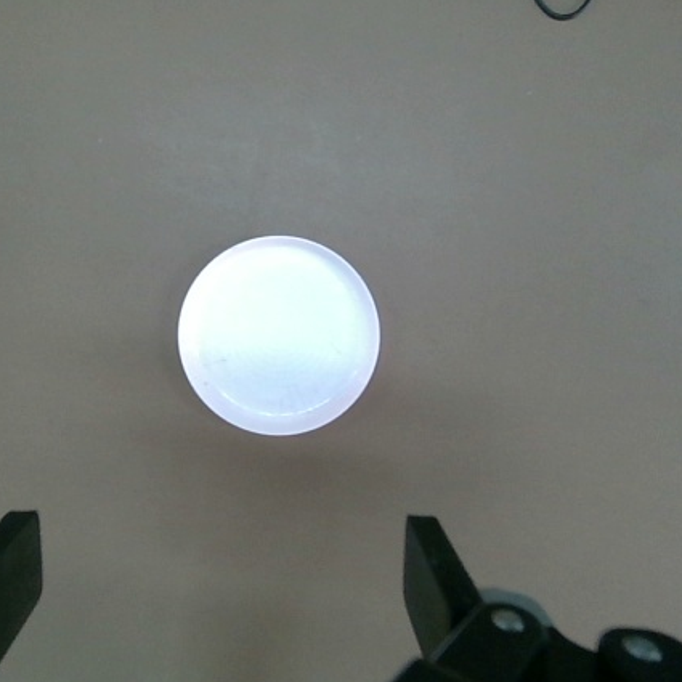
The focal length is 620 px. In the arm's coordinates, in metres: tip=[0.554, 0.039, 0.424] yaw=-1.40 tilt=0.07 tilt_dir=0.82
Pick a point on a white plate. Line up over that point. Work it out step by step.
White plate: pixel (276, 318)
Spot straight below the gripper: (273, 341)
Gap right in the picture ≈ 0.003 m
Gap up in the picture ≈ 0.022 m
Picture right, in the arm's axes = (cos(yaw), sin(yaw)) = (cos(-1.40), sin(-1.40)) = (0.170, -0.985)
Picture up, in the arm's axes = (-sin(yaw), cos(yaw)) = (0.985, 0.170)
Move = gap right · picture right + gap up · picture up = 0.003 · (0.170, -0.985) + 0.022 · (0.985, 0.170) = (0.022, 0.001) m
Target = tip + move = (0.554, 0.039) + (0.022, 0.001) = (0.576, 0.040) m
Length of the move = √(0.022² + 0.001²) = 0.022 m
Lined up already (within 0.02 m)? 0.022 ≥ 0.02, so no
